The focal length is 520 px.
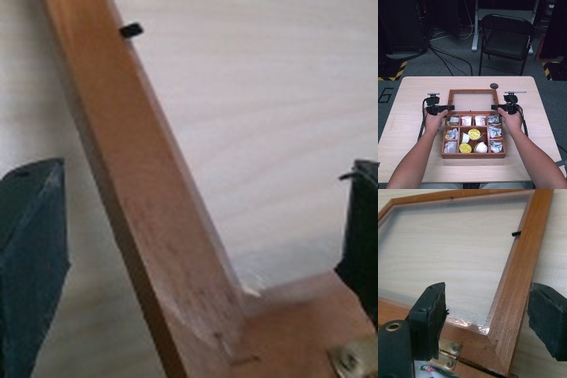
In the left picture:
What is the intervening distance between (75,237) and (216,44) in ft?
0.318

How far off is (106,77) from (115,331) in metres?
0.065

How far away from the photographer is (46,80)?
0.155 meters

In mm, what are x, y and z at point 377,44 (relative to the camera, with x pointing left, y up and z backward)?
(-88, 68, -247)

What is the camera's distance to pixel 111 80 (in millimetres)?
125

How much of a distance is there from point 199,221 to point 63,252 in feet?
0.099

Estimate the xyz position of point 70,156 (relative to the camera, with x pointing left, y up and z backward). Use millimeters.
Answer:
(35, 9, -150)

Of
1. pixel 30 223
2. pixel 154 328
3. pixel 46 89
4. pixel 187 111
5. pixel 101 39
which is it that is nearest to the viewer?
pixel 30 223

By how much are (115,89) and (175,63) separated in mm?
64

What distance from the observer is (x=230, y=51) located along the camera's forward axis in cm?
19.8

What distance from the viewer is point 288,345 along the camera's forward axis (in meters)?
0.103

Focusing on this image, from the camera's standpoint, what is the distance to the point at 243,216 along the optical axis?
0.171m

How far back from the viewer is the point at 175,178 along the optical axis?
4.55 inches

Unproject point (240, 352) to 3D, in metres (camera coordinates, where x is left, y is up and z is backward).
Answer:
(-0.009, -0.030, -0.098)

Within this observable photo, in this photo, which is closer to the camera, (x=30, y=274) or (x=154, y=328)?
(x=30, y=274)

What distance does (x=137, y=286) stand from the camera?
0.104 m

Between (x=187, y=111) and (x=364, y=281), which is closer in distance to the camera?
(x=364, y=281)

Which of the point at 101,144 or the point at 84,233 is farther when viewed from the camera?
the point at 84,233

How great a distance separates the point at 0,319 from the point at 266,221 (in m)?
0.118

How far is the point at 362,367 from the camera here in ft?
0.351

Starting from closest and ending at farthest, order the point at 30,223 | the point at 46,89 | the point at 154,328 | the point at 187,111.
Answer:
1. the point at 30,223
2. the point at 154,328
3. the point at 46,89
4. the point at 187,111

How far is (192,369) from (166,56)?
119 millimetres

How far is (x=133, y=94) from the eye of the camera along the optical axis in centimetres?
12.5
